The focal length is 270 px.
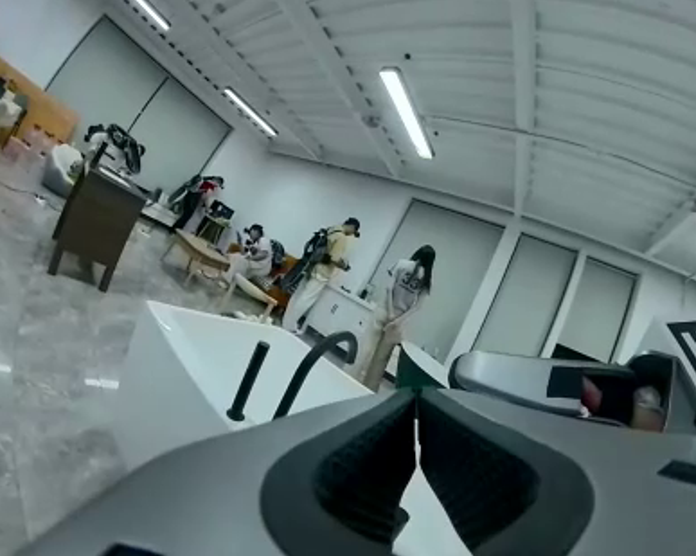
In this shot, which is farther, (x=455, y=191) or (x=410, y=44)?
(x=455, y=191)

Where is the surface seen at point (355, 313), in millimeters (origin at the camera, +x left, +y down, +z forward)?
(-83, 451, 3423)

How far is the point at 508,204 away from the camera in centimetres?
306.0

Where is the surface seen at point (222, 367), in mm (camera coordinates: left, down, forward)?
(388, 272, 815)

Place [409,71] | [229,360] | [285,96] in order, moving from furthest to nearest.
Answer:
[285,96], [409,71], [229,360]

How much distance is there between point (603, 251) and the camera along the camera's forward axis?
95.31 inches

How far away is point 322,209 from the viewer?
485.0 cm

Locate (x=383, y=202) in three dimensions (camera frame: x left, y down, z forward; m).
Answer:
(-0.557, -1.227, 4.272)

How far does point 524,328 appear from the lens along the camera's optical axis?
9.359ft

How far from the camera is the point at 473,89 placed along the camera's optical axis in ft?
6.204

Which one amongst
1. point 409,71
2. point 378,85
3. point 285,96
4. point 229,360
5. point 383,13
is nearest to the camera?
point 229,360

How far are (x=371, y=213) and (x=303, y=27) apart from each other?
9.207 feet

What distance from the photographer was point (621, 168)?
151.8 cm

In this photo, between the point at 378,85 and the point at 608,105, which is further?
the point at 378,85

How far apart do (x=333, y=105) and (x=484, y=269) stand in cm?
310.9

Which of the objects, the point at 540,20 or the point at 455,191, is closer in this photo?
the point at 540,20

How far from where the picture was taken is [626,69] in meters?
0.841

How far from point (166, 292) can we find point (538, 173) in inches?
160.33

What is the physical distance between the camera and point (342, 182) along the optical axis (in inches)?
188.75

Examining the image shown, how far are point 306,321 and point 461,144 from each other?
3026 millimetres

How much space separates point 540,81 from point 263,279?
415.6 centimetres

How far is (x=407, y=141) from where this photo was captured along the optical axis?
3310mm

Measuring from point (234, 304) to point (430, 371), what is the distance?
257.7cm
